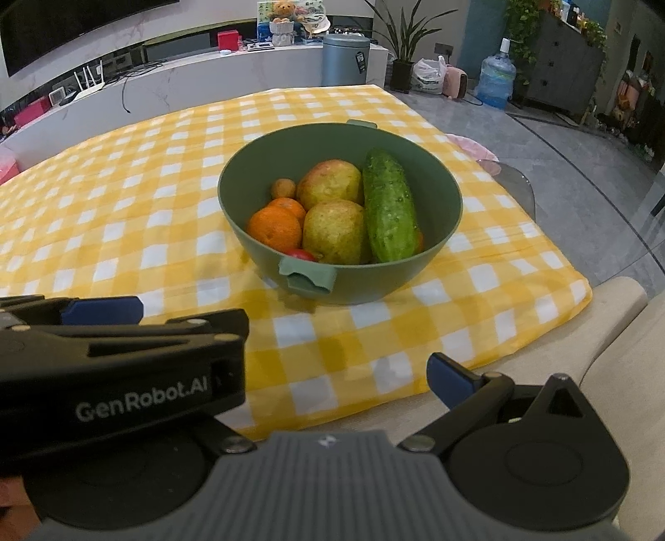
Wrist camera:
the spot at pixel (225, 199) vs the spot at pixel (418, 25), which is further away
The spot at pixel (418, 25)

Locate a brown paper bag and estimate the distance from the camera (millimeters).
Not in view

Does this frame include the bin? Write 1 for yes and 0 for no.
1

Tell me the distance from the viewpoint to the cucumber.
211 millimetres

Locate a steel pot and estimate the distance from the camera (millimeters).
No steel pot in this image

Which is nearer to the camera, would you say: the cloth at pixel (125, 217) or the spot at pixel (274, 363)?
The spot at pixel (274, 363)

